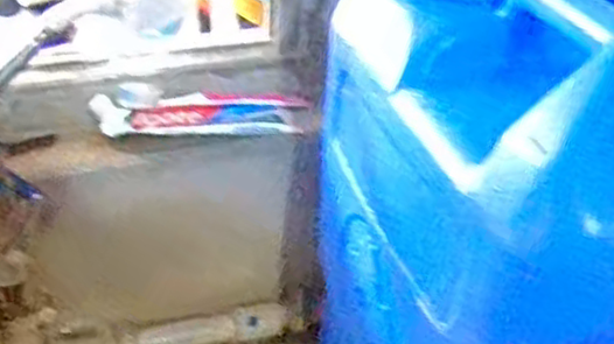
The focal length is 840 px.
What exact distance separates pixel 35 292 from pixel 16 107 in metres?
0.161

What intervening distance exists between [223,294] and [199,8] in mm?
322

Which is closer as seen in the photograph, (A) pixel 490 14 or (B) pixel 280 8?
(A) pixel 490 14

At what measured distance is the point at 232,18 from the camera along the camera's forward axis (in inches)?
35.25

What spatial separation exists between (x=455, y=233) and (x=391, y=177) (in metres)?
0.088

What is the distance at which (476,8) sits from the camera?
52.8cm

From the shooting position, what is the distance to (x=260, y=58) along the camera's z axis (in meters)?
0.753

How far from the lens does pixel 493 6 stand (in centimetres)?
52.7

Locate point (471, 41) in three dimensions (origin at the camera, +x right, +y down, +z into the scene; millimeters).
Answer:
(100, -80, 524)

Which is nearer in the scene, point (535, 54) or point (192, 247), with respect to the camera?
point (535, 54)

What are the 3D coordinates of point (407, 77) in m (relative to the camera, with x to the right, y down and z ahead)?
(0.062, -0.058, 0.524)

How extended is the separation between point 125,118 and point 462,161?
342 millimetres

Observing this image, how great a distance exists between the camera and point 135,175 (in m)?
0.722

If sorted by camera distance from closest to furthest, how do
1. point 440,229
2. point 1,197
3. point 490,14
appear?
point 440,229 < point 490,14 < point 1,197

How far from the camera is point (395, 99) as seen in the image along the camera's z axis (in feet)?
1.679

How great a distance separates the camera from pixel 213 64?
73.7 centimetres

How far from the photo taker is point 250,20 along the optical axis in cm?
89.3

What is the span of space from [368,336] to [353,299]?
0.105 ft

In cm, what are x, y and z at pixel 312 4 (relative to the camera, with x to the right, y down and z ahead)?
(0.4, -14.4, 72.9)

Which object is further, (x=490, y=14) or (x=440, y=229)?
(x=490, y=14)

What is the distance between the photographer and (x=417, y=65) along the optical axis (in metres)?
0.525

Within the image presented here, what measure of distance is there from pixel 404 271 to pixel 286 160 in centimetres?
26.3

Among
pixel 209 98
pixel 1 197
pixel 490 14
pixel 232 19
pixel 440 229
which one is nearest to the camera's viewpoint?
pixel 440 229
